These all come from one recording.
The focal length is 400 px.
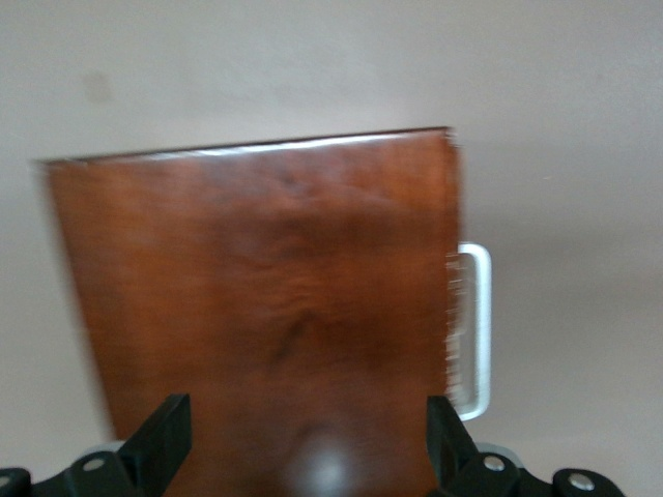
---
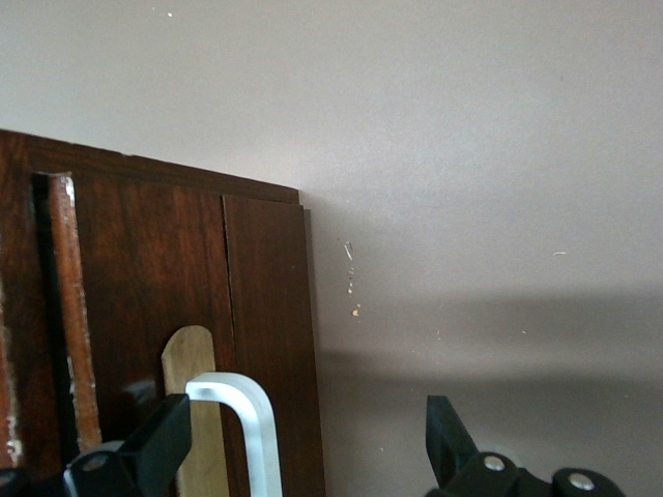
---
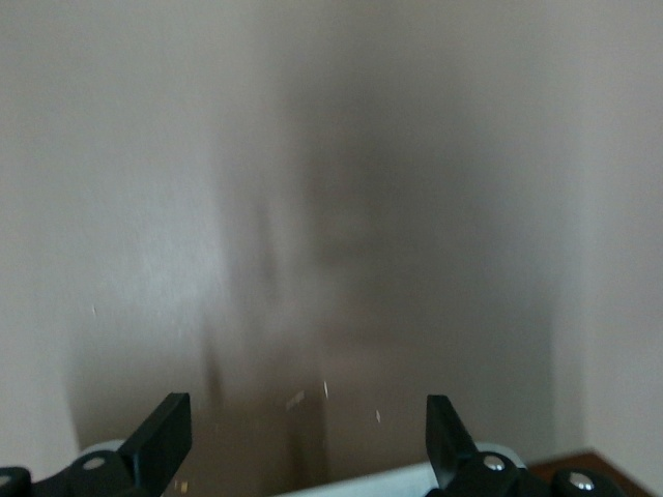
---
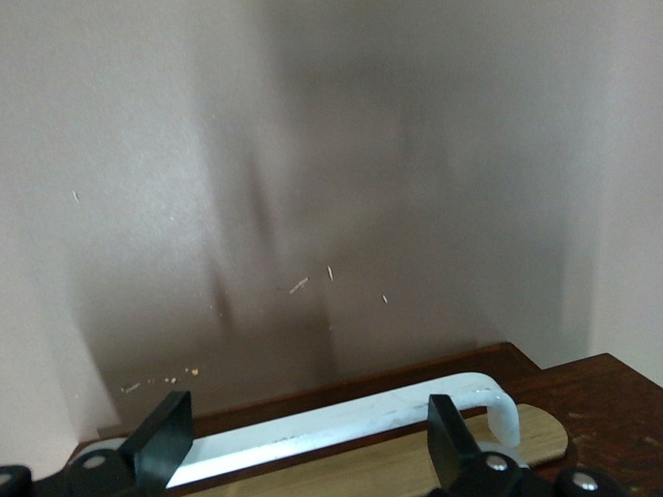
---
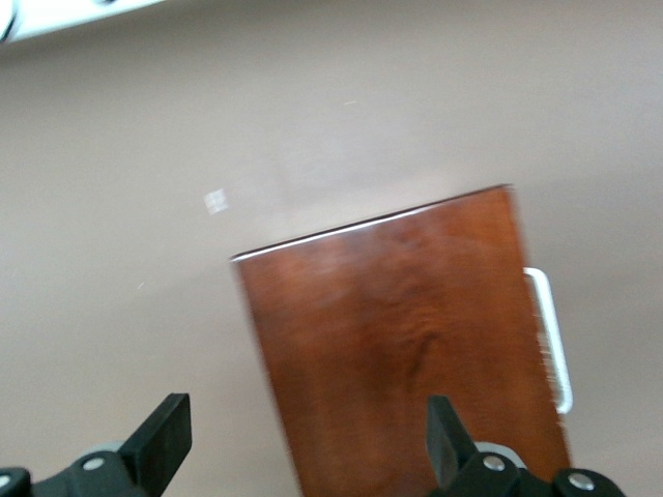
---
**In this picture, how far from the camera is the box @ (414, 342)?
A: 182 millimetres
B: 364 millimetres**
B: 364 millimetres

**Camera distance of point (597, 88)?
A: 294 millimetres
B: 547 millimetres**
B: 547 millimetres

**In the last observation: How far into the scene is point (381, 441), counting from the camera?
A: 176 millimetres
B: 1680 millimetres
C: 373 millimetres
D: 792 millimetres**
C: 373 millimetres

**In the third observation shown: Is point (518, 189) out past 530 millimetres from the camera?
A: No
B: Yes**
A: No

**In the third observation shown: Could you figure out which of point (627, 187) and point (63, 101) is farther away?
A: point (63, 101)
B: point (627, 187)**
B: point (627, 187)

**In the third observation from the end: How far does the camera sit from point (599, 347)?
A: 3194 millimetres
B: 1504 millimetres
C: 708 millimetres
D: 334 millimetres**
D: 334 millimetres

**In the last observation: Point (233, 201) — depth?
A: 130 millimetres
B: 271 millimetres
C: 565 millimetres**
C: 565 millimetres

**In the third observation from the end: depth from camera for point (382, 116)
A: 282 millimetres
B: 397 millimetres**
A: 282 millimetres

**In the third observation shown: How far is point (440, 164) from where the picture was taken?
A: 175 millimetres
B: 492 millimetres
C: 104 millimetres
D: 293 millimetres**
D: 293 millimetres

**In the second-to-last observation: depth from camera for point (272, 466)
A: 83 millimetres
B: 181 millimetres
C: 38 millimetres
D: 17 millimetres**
B: 181 millimetres

